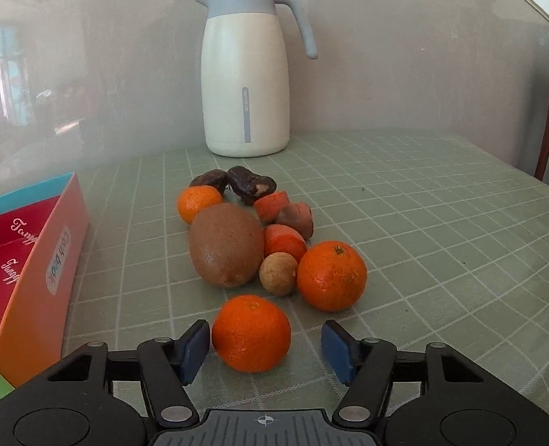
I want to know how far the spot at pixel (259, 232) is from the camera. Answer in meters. 0.195 m
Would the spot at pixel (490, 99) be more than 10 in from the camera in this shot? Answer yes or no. yes
